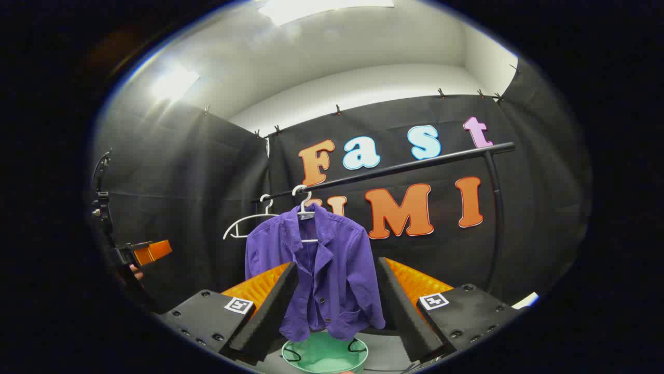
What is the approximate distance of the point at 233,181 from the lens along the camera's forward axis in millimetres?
978

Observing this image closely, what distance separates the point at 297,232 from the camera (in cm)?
47.4

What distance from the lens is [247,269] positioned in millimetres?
445

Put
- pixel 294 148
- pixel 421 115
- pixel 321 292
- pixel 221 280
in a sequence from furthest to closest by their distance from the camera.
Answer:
1. pixel 294 148
2. pixel 421 115
3. pixel 221 280
4. pixel 321 292

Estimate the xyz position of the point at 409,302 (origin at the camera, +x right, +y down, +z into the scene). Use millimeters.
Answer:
(45, 73, 68)

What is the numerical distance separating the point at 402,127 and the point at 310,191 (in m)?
0.84

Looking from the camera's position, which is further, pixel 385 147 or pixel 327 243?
pixel 385 147

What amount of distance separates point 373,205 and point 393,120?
68.7 centimetres

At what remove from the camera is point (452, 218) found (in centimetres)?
74.5

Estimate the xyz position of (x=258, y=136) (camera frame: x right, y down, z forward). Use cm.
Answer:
(-66.4, -54.8, 129.8)

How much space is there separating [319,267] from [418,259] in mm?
635

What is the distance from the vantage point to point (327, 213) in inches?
20.72

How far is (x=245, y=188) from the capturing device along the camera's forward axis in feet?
3.48

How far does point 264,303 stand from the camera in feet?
0.23

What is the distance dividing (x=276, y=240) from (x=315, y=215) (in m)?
0.16

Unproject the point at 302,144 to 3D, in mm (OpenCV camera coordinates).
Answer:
(-243, -413, 1238)

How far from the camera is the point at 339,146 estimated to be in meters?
1.11

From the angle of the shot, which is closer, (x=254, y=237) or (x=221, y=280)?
(x=254, y=237)

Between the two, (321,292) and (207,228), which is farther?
(207,228)

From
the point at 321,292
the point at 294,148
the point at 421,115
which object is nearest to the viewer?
the point at 321,292

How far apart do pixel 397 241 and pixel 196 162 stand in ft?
4.19

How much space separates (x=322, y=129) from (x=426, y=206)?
95.3 centimetres

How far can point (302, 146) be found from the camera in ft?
4.04
